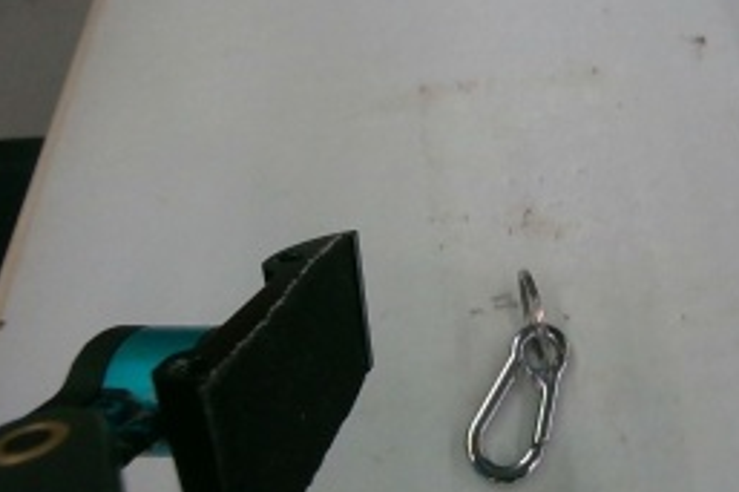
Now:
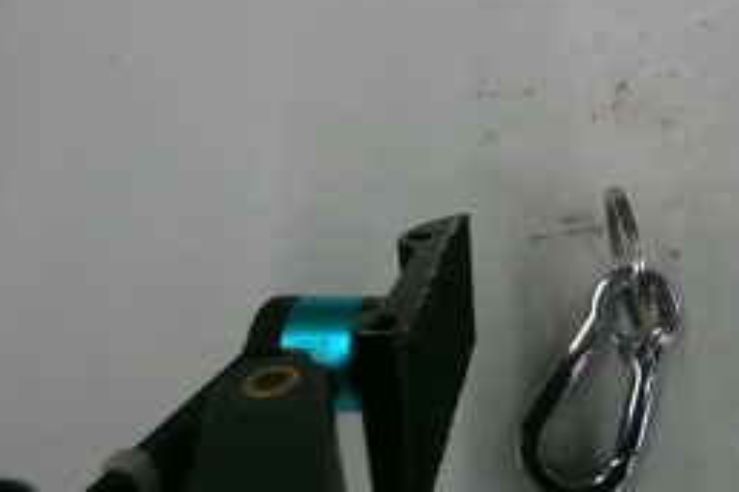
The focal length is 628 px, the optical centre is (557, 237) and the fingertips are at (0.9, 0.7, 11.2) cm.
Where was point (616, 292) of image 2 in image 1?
[527, 340]
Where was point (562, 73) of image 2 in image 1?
[488, 204]
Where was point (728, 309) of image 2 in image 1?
[605, 351]
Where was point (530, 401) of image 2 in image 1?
[476, 416]
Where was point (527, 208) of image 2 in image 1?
[467, 293]
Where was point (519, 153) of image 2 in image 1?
[460, 257]
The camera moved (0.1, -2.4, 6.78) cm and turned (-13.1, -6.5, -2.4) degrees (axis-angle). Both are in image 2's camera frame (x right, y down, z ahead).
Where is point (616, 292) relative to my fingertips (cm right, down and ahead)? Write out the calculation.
Same point in image 1: (527, 340)
Lens distortion: small
Without the rotation = (527, 340) rotated by (13.1, 6.5, 2.4) degrees = (597, 196)
Disparity in y = 196 - 292 = -96 px
Pixels from centre = 196 - 237 = -41 px
Depth = (focal length × move down - pixels from centre × move ahead) / disparity = (628 × (-2.4) - (-41) × 6.78) / (-96) = (-1507.2 - (-277.98)) / (-96) = -1229.22 / (-96) = 12.8 cm
Right of the camera = (x - centre x) × depth / focal length = (616 - 557) × 12.8 / 628 = 1.2 cm
Down from the camera = (y - centre y) × depth / focal length = (292 - 237) × 12.8 / 628 = 1.1 cm
From the fingertips = (right, down, depth) - fingertips = (1.2, 1.1, 12.8) - (0.9, 0.7, 11.2) = (0.3, 0.4, 1.6) cm
Is that point where the fingertips would close? maybe
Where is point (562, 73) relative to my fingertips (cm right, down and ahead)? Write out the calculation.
Same point in image 1: (488, 204)
Lens distortion: small
Without the rotation = (488, 204) rotated by (13.1, 6.5, 2.4) degrees = (563, 55)
Disparity in y = 55 - 73 = -18 px
Pixels from centre = 55 - 237 = -182 px
Depth = (focal length × move down - pixels from centre × move ahead) / disparity = (628 × (-2.4) - (-182) × 6.78) / (-18) = (-1507.2 - (-1233.96)) / (-18) = -273.24 / (-18) = 15.2 cm
Right of the camera = (x - centre x) × depth / focal length = (562 - 557) × 15.2 / 628 = 0.1 cm
Down from the camera = (y - centre y) × depth / focal length = (73 - 237) × 15.2 / 628 = -4.0 cm
From the fingertips = (right, down, depth) - fingertips = (0.1, -4.0, 15.2) - (0.9, 0.7, 11.2) = (-0.8, -4.7, 4.0) cm
Is that point where the fingertips would close? no
